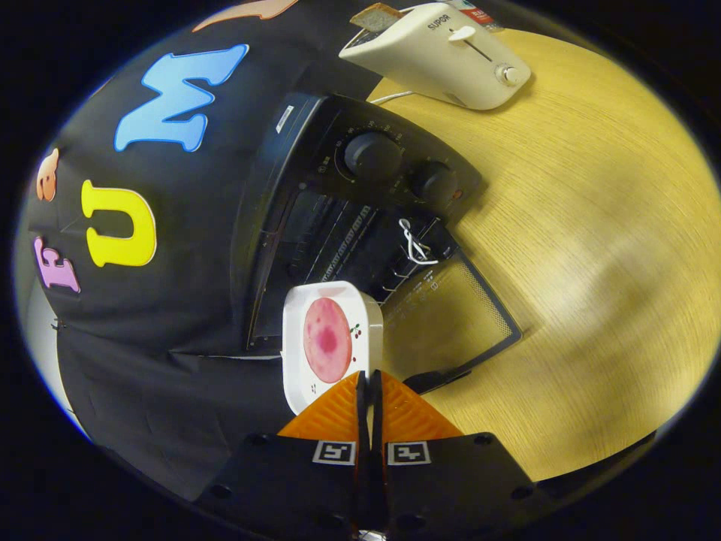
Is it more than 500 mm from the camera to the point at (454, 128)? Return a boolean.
False
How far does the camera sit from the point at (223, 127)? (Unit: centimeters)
39.7
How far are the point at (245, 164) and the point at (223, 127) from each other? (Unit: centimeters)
13.8
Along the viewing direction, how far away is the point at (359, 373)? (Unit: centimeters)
13.3
